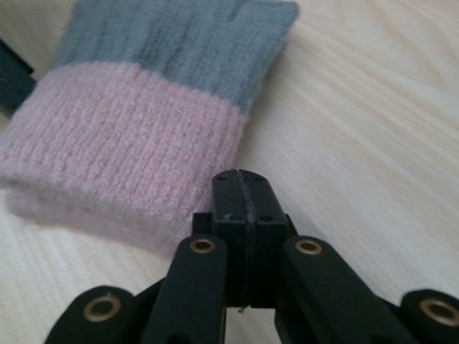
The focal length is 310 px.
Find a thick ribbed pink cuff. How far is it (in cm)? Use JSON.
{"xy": [116, 144], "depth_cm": 12.2}
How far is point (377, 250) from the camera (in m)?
0.118
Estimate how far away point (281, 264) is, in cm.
7.0
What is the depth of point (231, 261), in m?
0.075
